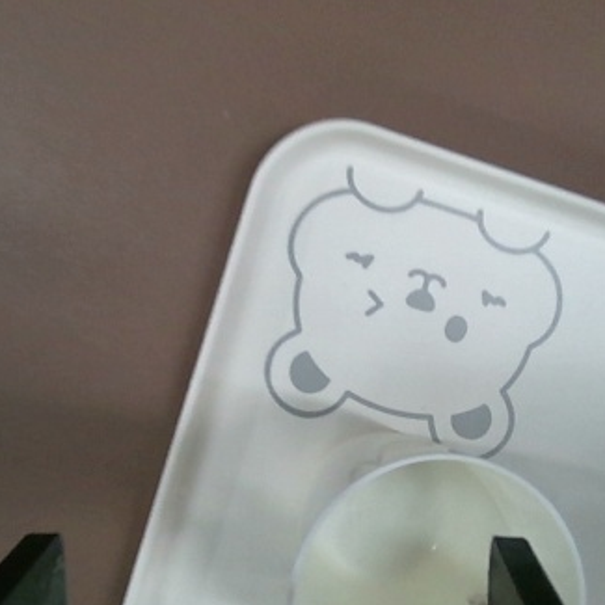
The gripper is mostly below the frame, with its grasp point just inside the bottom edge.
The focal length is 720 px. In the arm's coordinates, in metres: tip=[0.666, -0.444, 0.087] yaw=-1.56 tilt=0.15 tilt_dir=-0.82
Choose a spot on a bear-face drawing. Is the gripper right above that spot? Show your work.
Bear-face drawing: at (419, 306)
Where the gripper would land: (265, 484)
Error right in the picture ≈ 0.056 m
Error up in the picture ≈ 0.062 m
Picture right, in the arm's axes = (cos(yaw), sin(yaw)) = (cos(-1.56), sin(-1.56)) = (0.011, -1.000)
Picture up, in the arm's axes = (-sin(yaw), cos(yaw)) = (1.000, 0.011)
Move = error right · picture right + error up · picture up = 0.056 · (0.011, -1.000) + 0.062 · (1.000, 0.011) = (0.063, -0.055) m
Goal = tip + move = (0.666, -0.444) + (0.063, -0.055) = (0.729, -0.499) m
Length of the move = √(0.063² + (-0.055)²) = 0.084 m
Lined up (within 0.02 m)? 0.084 ≥ 0.02, so no
